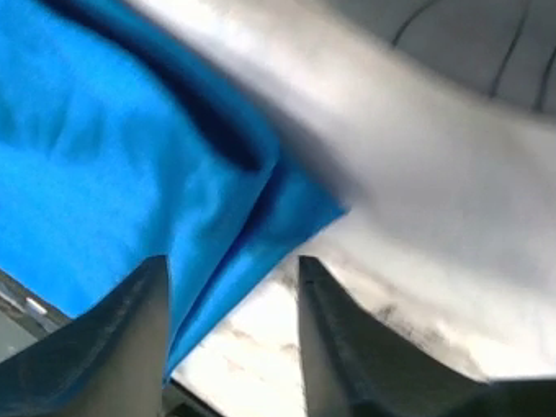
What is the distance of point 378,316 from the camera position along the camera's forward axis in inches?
7.34

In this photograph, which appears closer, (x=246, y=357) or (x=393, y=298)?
(x=393, y=298)

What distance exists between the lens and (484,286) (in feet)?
0.491

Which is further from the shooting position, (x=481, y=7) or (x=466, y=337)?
(x=466, y=337)

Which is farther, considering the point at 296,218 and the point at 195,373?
the point at 195,373

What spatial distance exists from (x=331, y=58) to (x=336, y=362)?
6.2 centimetres

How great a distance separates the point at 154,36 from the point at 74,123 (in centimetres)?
5.9

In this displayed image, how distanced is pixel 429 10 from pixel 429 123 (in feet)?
0.126

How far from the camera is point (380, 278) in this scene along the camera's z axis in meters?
0.171

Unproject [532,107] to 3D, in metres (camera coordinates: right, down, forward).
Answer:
(0.033, -0.013, 0.083)

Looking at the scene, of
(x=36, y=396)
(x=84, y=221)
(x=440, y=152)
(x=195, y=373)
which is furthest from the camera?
(x=195, y=373)

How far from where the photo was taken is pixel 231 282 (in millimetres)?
198

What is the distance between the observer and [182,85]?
0.501ft

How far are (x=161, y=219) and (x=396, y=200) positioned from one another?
8.3 cm

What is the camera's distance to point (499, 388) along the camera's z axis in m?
0.034

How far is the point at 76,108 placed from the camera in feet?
0.609

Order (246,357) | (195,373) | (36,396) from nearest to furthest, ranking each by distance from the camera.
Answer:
(36,396)
(246,357)
(195,373)

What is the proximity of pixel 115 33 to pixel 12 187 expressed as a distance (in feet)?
0.456

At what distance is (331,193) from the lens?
156 millimetres

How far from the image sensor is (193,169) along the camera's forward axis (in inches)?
6.61

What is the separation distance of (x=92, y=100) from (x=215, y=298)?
0.075 m

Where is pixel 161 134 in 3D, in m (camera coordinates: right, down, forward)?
(-0.031, -0.019, 0.167)

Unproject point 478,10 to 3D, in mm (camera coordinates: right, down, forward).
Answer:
(27, -27, 86)
